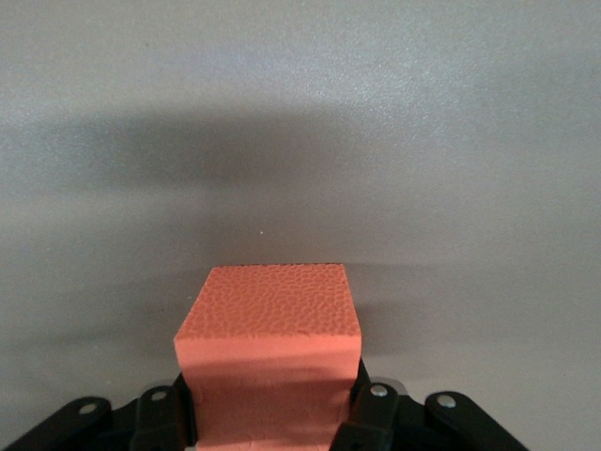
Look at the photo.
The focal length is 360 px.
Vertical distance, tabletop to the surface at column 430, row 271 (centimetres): 0
